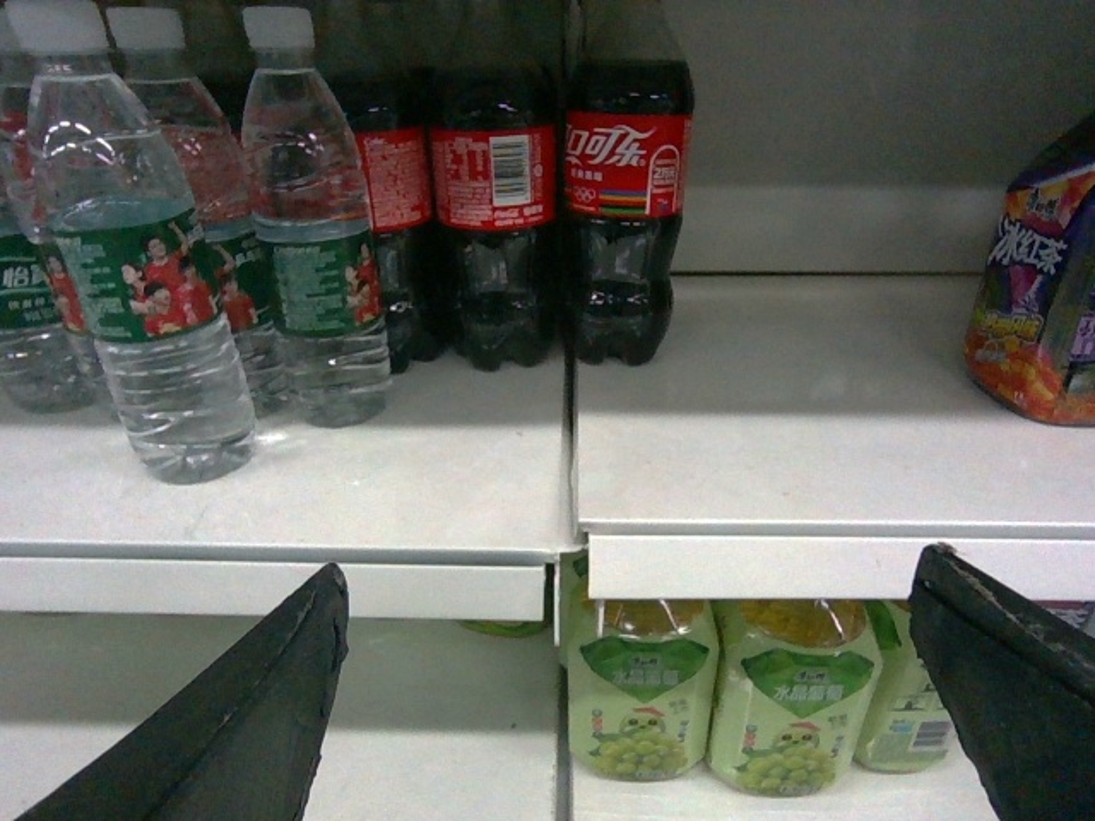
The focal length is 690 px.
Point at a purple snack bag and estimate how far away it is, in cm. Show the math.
Location: (1039, 291)
Endpoints: (1029, 165), (1029, 418)
Span in the image = 418 - 165 = 253 px
Physical span ≈ 14.5 cm
Distance = focal length * physical span / span in the image = 690 * 14.5 / 253 = 39.5 cm
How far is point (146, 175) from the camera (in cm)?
29.9
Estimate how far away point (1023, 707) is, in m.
0.078
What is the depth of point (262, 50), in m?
0.335
